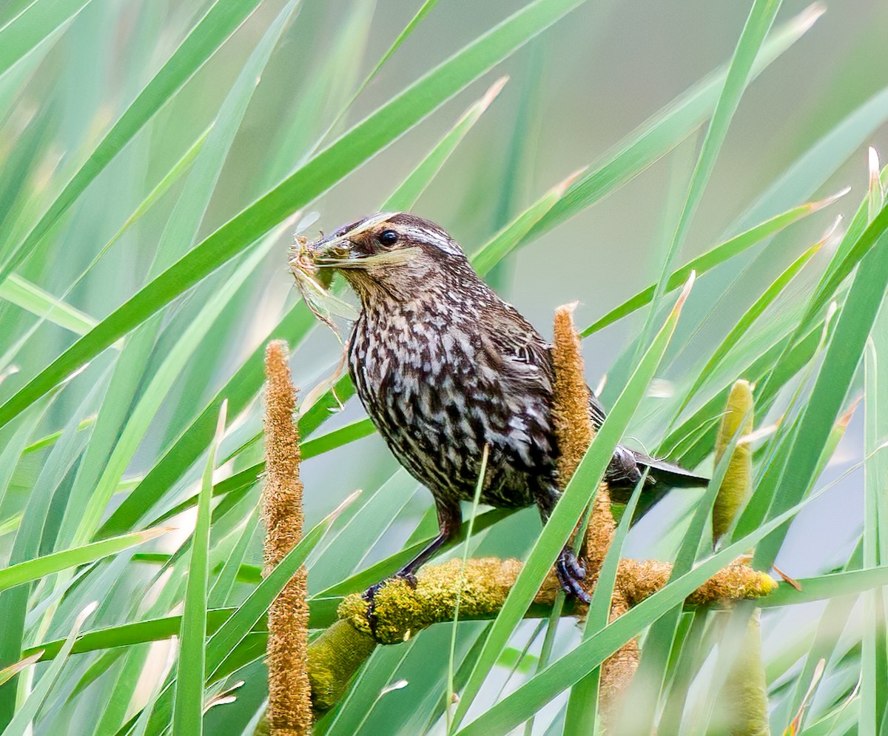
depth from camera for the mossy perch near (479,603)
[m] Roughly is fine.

0.54 m

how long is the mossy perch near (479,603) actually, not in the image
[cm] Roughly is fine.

15 cm

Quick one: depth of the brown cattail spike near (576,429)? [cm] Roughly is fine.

55 cm

